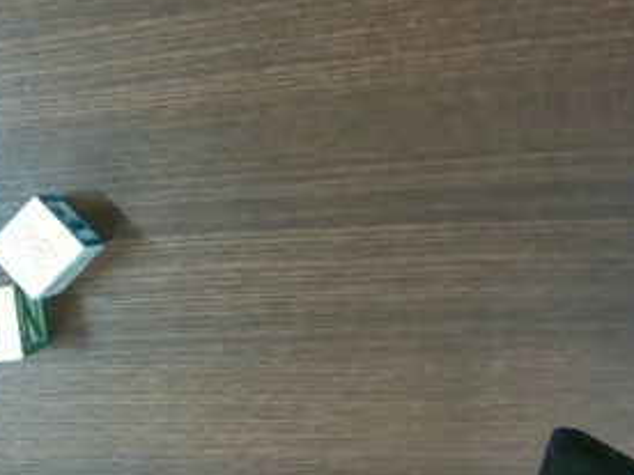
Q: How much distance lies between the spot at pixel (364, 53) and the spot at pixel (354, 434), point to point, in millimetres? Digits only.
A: 153
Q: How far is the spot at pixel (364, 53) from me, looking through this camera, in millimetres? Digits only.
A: 305
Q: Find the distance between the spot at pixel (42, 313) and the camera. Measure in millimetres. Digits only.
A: 302
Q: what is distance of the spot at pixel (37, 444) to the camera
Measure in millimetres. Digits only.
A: 313
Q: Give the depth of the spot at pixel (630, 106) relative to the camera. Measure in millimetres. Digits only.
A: 304
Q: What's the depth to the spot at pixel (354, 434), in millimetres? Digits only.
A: 311
